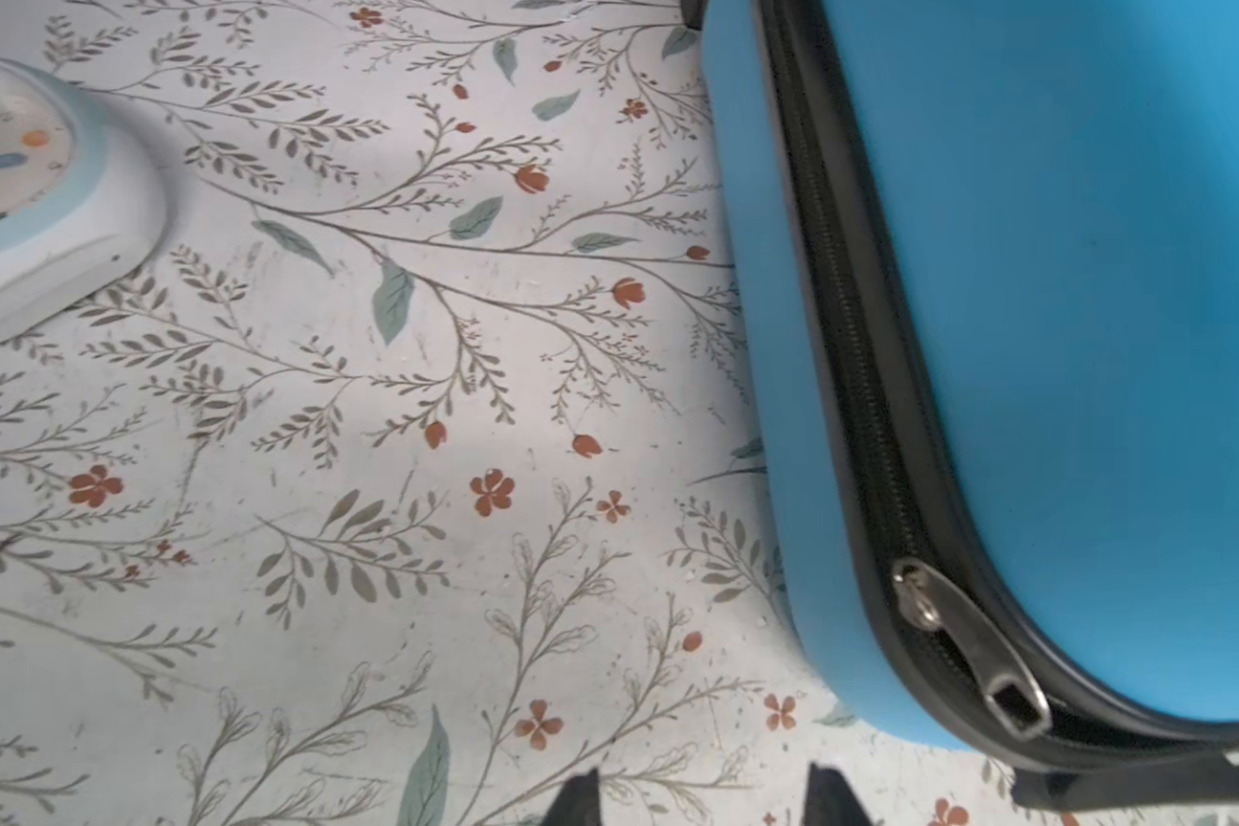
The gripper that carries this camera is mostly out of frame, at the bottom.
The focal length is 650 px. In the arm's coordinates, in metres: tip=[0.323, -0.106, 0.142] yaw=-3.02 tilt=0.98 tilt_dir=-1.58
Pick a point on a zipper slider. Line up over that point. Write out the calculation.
Zipper slider: pixel (932, 604)
Where the gripper would land: (617, 815)
Gap right in the image ≈ 0.053 m
Gap up in the image ≈ 0.035 m
Image right, in the arm's axes = (cos(yaw), sin(yaw)) = (cos(-3.02), sin(-3.02)) = (-0.993, -0.121)
Image up, in the arm's axes = (-sin(yaw), cos(yaw)) = (0.121, -0.993)
Move = gap right × image right + gap up × image up = 0.053 × (-0.993, -0.121) + 0.035 × (0.121, -0.993) = (-0.048, -0.041) m
New position = tip + move = (0.323, -0.106) + (-0.048, -0.041) = (0.275, -0.147) m
Distance to move = √((-0.048)² + (-0.041)²) = 0.063 m
Already lined up (within 0.02 m)? 0.063 ≥ 0.02, so no
